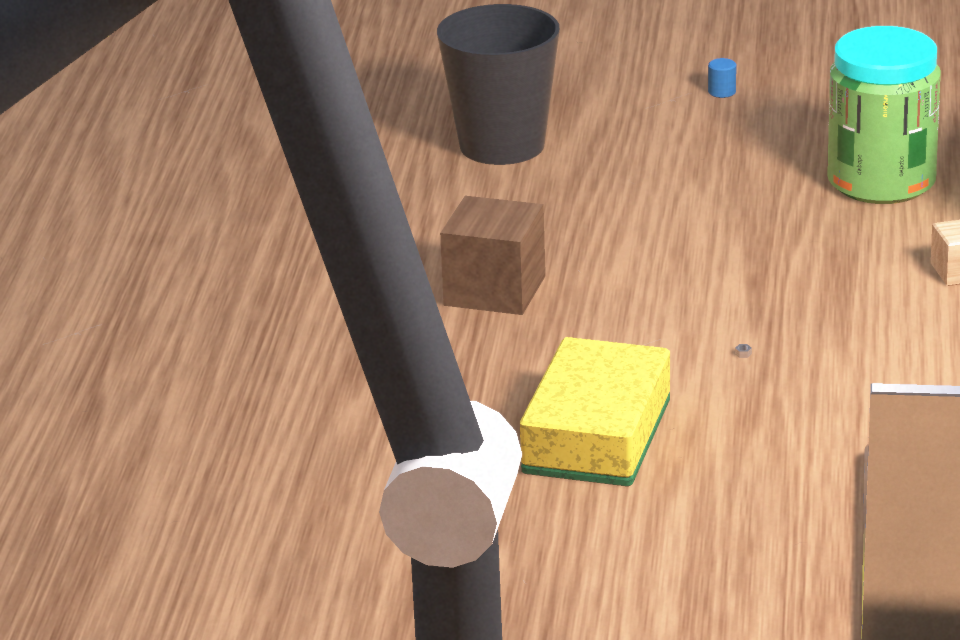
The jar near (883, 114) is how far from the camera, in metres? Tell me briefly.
Depth: 2.18 meters.
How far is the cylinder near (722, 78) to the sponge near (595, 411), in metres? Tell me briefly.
0.53 meters or so.
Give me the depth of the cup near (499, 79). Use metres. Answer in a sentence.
It's roughly 2.25 meters from the lens.
